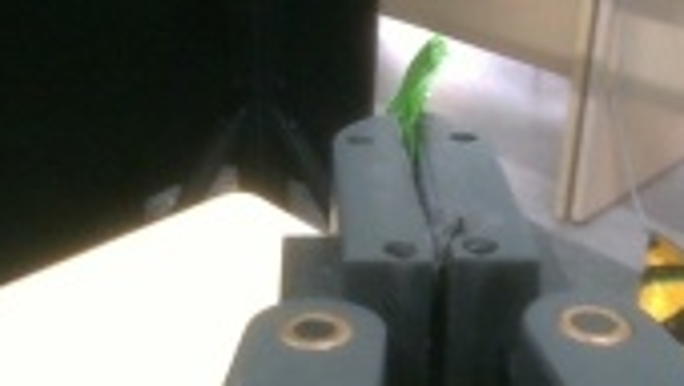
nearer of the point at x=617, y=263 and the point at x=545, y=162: The point at x=617, y=263.
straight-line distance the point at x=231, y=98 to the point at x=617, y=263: 83 centimeters.
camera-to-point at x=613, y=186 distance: 192 centimeters.
